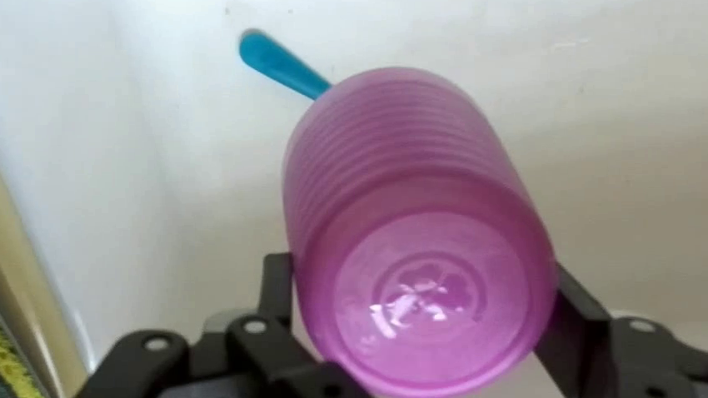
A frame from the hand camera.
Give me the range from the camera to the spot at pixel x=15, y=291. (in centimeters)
28 cm
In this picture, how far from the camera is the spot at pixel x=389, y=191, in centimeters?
14 cm
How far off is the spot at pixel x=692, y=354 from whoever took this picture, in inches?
5 in
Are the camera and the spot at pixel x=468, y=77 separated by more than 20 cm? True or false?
true
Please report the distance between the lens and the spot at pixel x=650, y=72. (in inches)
17 in
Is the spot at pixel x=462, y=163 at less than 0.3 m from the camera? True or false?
true
